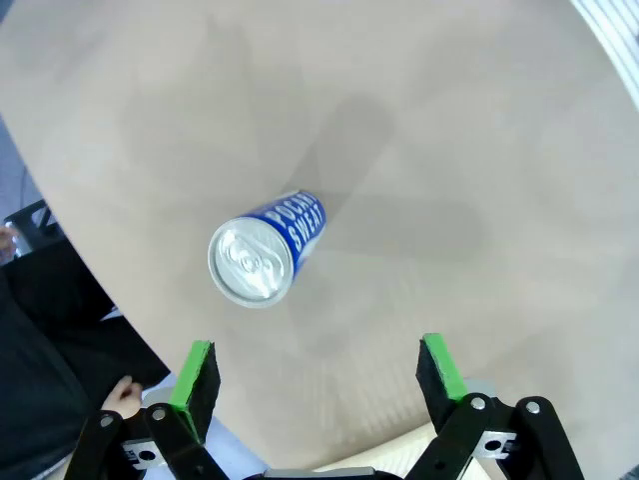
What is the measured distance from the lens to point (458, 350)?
33.7cm

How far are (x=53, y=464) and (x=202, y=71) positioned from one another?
2.050ft

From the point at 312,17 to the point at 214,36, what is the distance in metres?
0.095

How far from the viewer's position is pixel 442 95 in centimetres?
27.8

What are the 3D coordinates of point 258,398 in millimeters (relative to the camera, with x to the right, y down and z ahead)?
(-69, 176, 390)

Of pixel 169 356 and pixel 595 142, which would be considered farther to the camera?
pixel 169 356

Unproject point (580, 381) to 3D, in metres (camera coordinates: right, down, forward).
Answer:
(0.307, 0.158, 0.323)

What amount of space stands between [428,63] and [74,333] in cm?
71.6

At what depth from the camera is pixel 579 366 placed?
0.319m

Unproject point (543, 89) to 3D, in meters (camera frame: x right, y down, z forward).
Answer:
(0.202, -0.140, 0.259)

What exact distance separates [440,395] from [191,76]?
0.334 metres

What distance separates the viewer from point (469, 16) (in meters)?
0.254

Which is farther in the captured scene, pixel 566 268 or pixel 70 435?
pixel 70 435

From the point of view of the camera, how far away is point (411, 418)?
0.366 metres

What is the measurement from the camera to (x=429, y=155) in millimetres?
294

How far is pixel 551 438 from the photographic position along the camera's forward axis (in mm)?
71

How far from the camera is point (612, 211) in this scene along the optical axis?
273mm

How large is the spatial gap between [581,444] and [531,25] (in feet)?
1.674

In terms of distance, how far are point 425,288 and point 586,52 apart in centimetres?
28.5

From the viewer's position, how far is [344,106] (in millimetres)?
295

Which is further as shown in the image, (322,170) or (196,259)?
(196,259)

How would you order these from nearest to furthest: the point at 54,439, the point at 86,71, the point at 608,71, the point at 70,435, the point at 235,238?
the point at 235,238 < the point at 608,71 < the point at 86,71 < the point at 54,439 < the point at 70,435

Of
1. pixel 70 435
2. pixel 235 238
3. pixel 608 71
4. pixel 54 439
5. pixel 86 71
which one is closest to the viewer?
pixel 235 238
